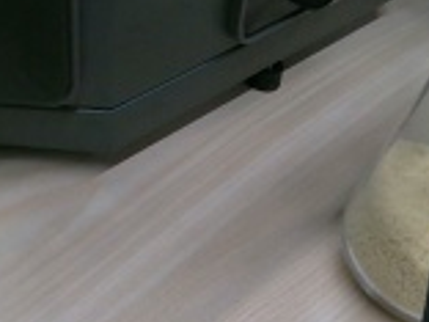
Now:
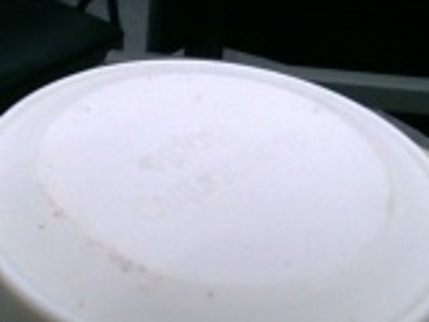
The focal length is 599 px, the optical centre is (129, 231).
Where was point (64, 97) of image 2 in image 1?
out of view
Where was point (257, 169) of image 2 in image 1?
out of view
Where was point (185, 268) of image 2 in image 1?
out of view
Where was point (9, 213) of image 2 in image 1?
out of view
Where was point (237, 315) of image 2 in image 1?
out of view
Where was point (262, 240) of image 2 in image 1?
out of view
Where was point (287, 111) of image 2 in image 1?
out of view
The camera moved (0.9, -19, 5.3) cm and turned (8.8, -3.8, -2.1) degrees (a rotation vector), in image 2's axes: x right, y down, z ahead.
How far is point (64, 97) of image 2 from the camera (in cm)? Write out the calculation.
Same point in image 1: out of view, so can't triangulate
Estimated depth ≈ 7.9 cm
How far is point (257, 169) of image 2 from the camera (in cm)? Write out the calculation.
Same point in image 1: out of view, so can't triangulate
Estimated depth ≈ 7.0 cm
